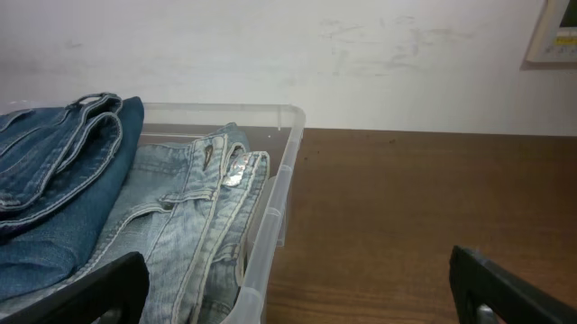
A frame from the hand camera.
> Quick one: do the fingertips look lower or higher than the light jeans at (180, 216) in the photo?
lower
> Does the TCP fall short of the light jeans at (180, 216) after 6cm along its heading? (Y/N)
Y
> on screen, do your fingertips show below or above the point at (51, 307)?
above
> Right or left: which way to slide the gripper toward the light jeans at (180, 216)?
left
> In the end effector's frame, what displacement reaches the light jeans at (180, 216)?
left 8.4cm; down 6.5cm; forward 12.0cm
